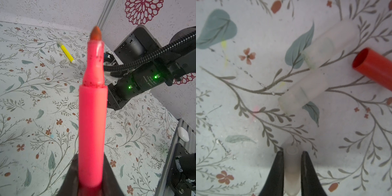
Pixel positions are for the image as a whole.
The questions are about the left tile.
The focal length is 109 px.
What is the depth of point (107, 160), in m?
0.08
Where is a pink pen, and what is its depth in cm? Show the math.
Position in the image: (92, 119)
Endpoints: (79, 111), (106, 111)
Span in the image = 106 - 79 = 27 px
Physical span ~ 1.5 cm
Depth = focal length * physical span / span in the image = 109 * 1.5 / 27 = 6.1 cm
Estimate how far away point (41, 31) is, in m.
0.49
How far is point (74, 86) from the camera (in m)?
0.38
